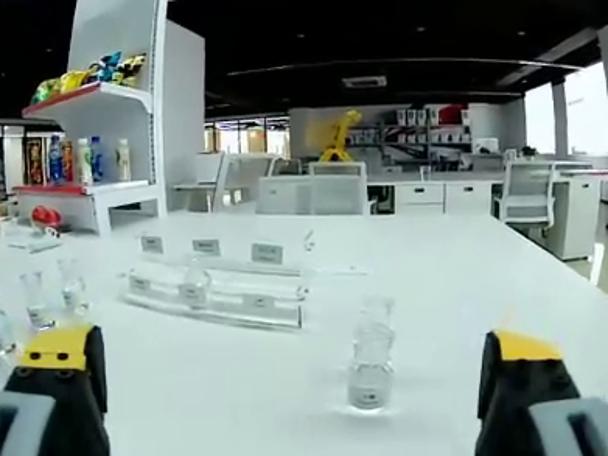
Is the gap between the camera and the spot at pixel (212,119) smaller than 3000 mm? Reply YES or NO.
NO
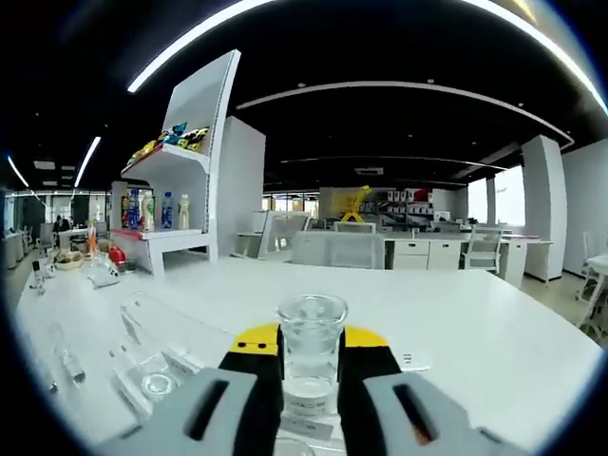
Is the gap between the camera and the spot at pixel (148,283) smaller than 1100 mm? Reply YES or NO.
YES
